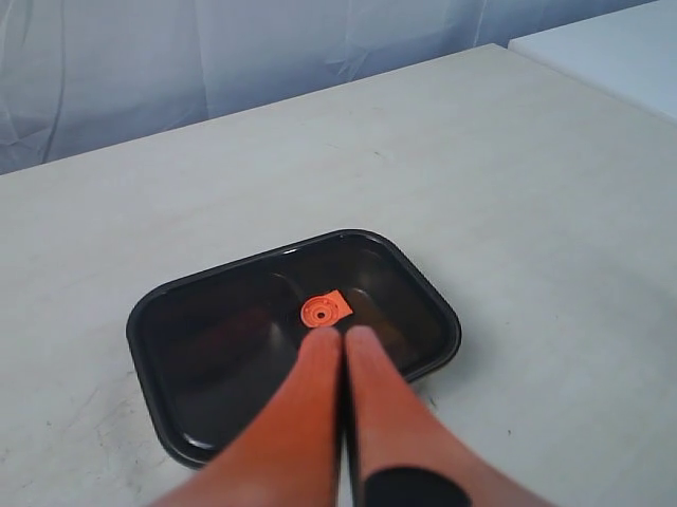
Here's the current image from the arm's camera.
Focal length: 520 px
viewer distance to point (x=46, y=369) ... 43.0 cm
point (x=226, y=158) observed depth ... 71.0 cm
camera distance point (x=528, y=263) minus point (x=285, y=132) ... -20.1 cm
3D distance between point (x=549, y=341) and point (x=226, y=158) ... 45.9 cm
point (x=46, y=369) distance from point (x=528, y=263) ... 48.1 cm
